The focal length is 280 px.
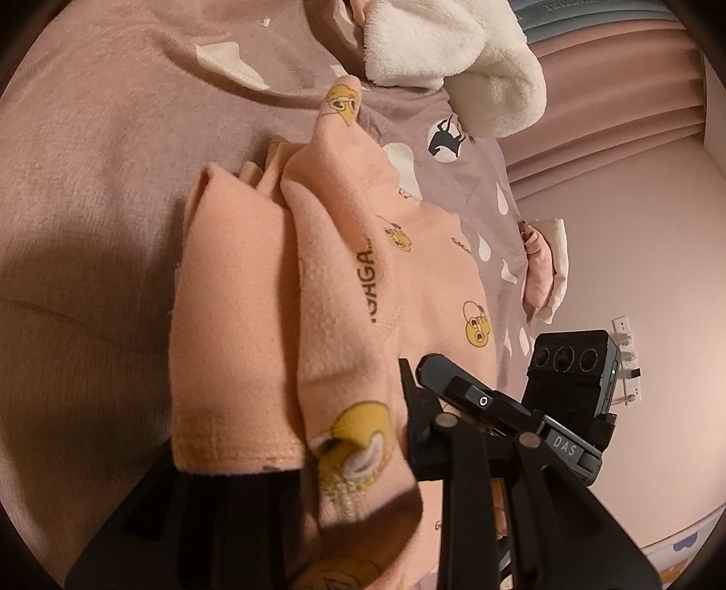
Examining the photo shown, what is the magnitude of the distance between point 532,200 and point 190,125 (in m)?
1.734

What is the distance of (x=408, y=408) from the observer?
0.275 feet

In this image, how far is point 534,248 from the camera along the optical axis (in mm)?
585

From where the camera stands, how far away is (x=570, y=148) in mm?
1029

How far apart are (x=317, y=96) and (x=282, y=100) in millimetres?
31

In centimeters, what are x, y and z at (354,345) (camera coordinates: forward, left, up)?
(7.1, 0.3, -1.2)

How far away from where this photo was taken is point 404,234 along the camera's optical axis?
0.152 m

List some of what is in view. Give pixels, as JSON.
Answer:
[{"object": "mauve bedspread", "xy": [91, 191]}]

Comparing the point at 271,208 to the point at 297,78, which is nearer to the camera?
the point at 271,208

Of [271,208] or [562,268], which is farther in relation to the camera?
[562,268]

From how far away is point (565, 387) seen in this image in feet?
0.525

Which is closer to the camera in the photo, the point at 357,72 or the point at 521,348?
the point at 357,72

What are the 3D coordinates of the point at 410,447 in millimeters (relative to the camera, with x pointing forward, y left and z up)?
(71, -13, -43)

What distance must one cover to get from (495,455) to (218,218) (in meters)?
0.109

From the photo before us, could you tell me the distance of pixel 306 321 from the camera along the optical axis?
0.234ft

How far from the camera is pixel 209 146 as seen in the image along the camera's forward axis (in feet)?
0.295

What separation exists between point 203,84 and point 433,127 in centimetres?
31.5

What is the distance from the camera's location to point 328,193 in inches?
3.60
